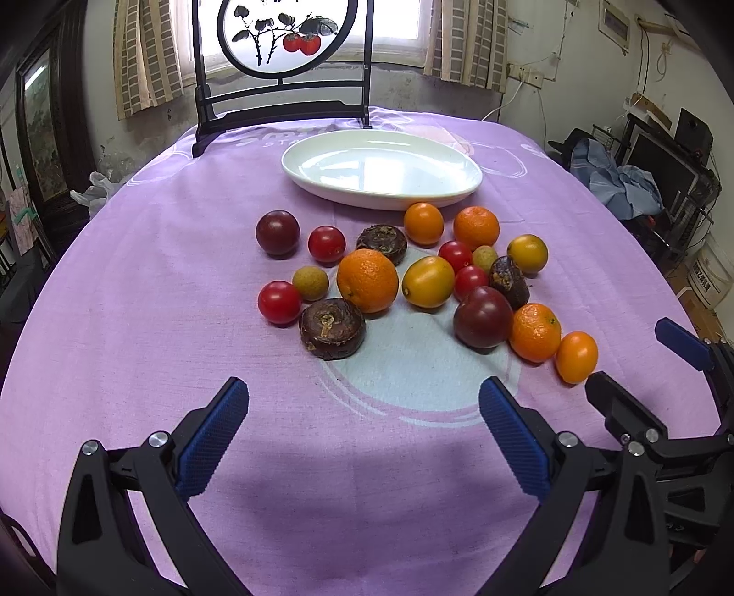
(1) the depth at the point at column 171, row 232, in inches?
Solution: 10.3 in
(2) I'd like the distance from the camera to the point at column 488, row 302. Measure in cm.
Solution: 17.0 cm
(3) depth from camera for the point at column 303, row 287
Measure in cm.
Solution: 19.7 cm
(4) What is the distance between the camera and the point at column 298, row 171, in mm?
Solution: 330 mm
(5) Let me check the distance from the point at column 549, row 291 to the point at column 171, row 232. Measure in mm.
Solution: 405 mm
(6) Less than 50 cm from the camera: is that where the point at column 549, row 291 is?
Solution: yep
